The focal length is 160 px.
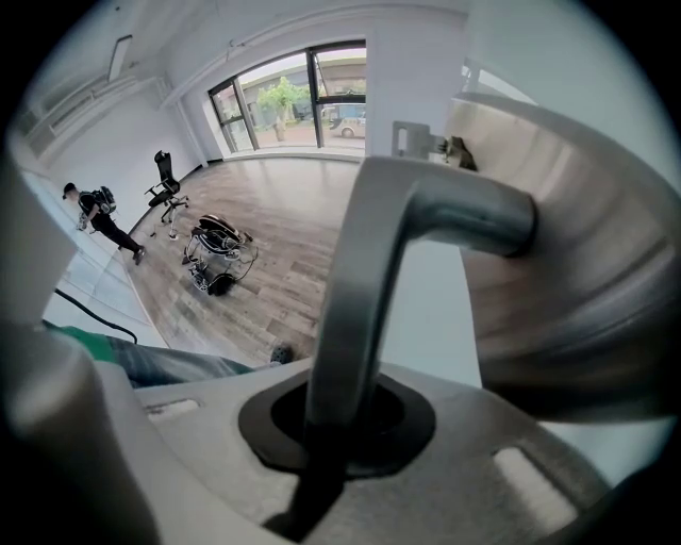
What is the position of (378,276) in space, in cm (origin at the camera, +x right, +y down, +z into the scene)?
(1.2, 0.1, 5.4)

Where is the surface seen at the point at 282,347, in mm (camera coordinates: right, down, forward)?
(-389, 481, 934)

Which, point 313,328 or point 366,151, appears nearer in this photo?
point 313,328

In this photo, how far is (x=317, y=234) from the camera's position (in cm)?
143.3

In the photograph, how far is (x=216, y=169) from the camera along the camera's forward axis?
2747 mm

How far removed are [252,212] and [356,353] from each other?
209.1 cm

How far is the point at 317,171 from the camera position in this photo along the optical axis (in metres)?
2.135

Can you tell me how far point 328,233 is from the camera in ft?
4.701

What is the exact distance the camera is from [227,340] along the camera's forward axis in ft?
3.043

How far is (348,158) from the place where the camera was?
2.285 m

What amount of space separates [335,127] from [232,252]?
256.8cm

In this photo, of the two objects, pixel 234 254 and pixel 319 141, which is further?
pixel 319 141

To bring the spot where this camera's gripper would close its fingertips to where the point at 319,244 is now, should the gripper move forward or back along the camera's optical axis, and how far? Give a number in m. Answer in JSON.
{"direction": "forward", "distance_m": 1.263}

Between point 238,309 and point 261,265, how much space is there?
1.319ft

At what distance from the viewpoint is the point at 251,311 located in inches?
41.84

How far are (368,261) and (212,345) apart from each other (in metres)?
1.370

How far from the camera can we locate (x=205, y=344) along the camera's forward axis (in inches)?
35.34

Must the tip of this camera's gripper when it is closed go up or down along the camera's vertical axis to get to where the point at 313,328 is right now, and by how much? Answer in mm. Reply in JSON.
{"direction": "down", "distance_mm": 317}

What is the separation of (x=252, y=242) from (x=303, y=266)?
2.092 feet

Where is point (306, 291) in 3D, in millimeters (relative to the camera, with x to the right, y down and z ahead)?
(-267, 140, 1147)

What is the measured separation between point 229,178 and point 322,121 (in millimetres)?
1944

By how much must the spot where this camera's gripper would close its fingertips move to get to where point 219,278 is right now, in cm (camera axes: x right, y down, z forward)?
(-98.7, -0.1, 100.0)

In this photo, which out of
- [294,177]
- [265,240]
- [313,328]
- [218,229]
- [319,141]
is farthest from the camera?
[319,141]

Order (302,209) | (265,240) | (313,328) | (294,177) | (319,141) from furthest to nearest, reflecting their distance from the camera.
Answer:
1. (319,141)
2. (294,177)
3. (302,209)
4. (265,240)
5. (313,328)

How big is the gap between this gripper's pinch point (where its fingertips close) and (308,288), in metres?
1.081

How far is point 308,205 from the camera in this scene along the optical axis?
1.678 m
